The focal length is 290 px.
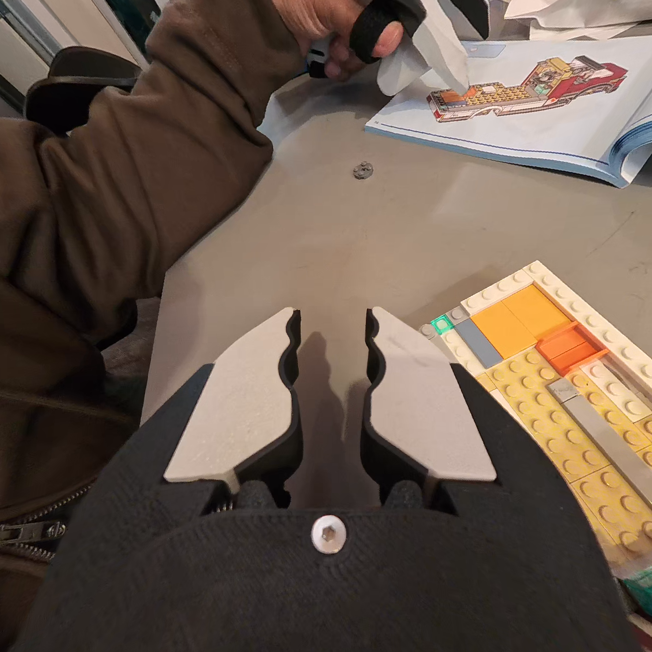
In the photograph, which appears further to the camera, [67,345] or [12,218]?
[67,345]

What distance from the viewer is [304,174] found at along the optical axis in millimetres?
272

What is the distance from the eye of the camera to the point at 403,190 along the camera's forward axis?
22.3 centimetres

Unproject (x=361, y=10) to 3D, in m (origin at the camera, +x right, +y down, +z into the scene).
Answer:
(0.025, -0.223, 0.212)

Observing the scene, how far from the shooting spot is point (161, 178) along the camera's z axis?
0.24m

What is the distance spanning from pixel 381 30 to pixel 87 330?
1.140ft

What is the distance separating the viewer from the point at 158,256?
26.2cm

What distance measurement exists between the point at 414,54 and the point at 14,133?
292 millimetres

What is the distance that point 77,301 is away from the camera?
0.862 ft

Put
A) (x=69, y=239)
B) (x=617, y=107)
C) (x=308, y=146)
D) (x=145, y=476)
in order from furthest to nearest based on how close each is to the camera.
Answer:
(x=308, y=146), (x=69, y=239), (x=617, y=107), (x=145, y=476)

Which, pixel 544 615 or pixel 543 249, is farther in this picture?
pixel 543 249

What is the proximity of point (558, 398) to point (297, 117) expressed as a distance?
347mm

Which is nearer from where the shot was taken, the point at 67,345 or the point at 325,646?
the point at 325,646

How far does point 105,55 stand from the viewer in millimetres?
289

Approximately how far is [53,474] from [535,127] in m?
0.41

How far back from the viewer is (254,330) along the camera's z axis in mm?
111

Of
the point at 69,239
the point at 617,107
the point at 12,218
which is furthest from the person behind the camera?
the point at 69,239

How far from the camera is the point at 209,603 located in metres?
0.04

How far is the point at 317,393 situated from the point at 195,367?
97 millimetres

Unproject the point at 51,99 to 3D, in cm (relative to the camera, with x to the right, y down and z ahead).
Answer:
(-22.5, -18.5, 25.3)

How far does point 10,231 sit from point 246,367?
0.772ft

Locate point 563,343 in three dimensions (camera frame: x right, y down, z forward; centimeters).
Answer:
(10.1, 0.8, 12.1)

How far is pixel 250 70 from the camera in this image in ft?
0.77
